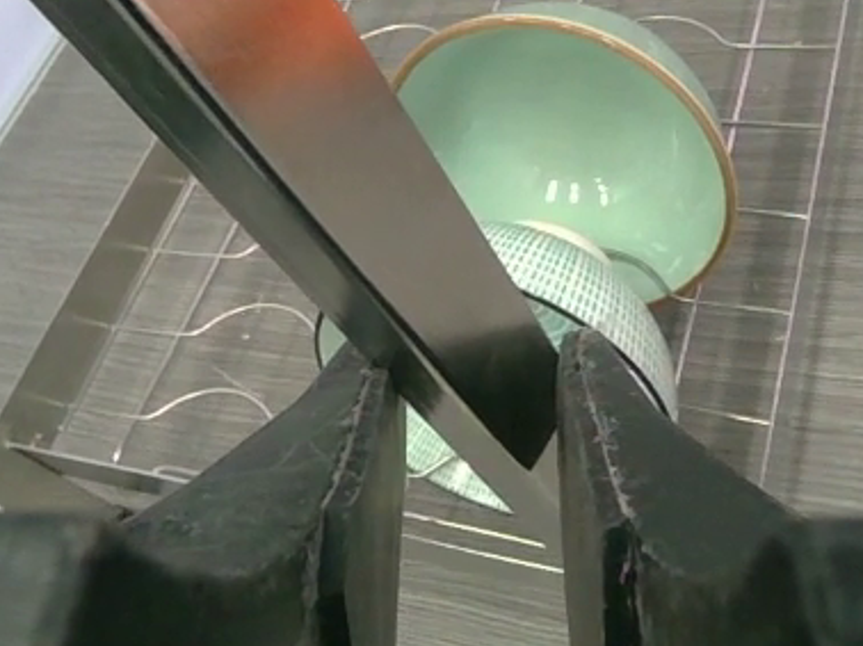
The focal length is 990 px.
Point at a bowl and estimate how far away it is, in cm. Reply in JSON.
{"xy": [560, 108], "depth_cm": 32.6}
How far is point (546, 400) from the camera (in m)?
0.139
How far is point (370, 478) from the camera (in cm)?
9.4
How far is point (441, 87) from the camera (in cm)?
32.9
